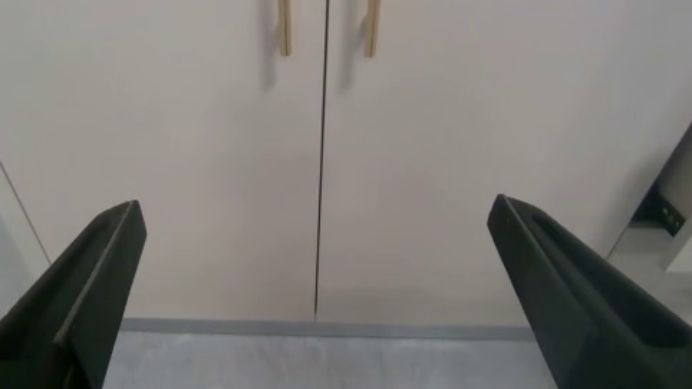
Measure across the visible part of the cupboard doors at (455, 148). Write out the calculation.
Real span: about 39.1 cm
Edges: (325, 148), (674, 148)
Apparent span = 674 - 325 = 349 px
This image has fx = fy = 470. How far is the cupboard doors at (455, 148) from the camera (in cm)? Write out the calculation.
Depth = focal length * real span / apparent span = 470 * 39.1 / 349 = 52.7 cm
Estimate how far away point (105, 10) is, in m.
0.434
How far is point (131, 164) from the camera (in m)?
0.553
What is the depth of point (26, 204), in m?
0.604
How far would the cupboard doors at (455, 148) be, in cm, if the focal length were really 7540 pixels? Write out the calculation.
Depth = focal length * real span / apparent span = 7540 * 39.1 / 349 = 844.7 cm
